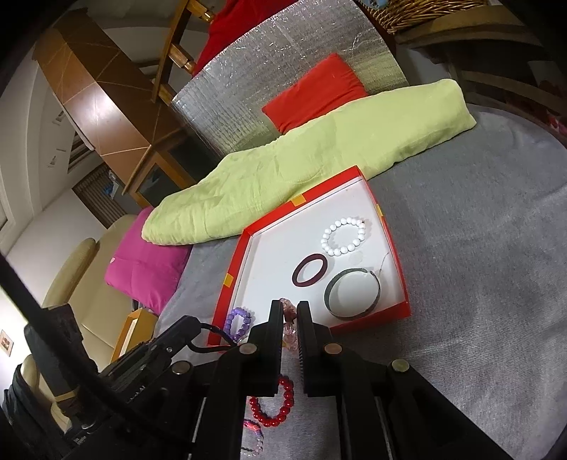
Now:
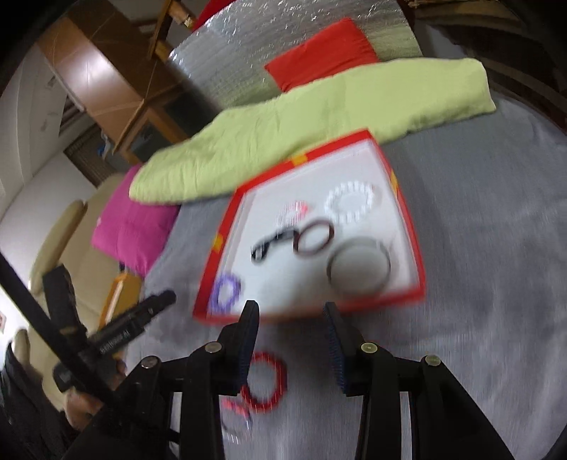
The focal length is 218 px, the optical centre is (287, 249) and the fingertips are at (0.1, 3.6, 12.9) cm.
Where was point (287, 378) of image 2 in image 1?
[293, 395]
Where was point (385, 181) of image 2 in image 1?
[373, 212]
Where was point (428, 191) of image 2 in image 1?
[413, 216]
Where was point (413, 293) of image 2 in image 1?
[399, 309]
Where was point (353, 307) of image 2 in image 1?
[346, 327]
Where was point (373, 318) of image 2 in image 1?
[367, 336]
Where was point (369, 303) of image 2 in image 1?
[360, 322]
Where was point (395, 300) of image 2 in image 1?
[383, 317]
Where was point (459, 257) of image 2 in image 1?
[442, 271]
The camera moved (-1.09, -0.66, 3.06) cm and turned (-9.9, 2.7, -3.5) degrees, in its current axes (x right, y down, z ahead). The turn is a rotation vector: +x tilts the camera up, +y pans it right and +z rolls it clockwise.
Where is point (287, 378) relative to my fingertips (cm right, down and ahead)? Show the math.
Match in image 1: (293, 395)
Lens distortion: too large to triangulate
Estimated depth ≈ 17.3 cm
Right of the camera ≈ 0.0 cm
Down from the camera ≈ 11.7 cm
From the fingertips = (right, down, depth) − fingertips = (0.0, 11.7, 17.3) − (0.1, 3.6, 12.9) = (-0.1, 8.1, 4.4) cm
Between the fingers? no
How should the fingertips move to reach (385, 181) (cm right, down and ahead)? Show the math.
Match in image 1: (373, 212)
Lens distortion: too large to triangulate
Estimated depth ≈ 23.9 cm
Right of the camera ≈ 11.9 cm
Down from the camera ≈ -8.4 cm
From the fingertips = (right, down, depth) − fingertips = (11.9, -8.4, 23.9) − (0.1, 3.6, 12.9) = (11.8, -12.0, 11.0) cm
Between the fingers? no
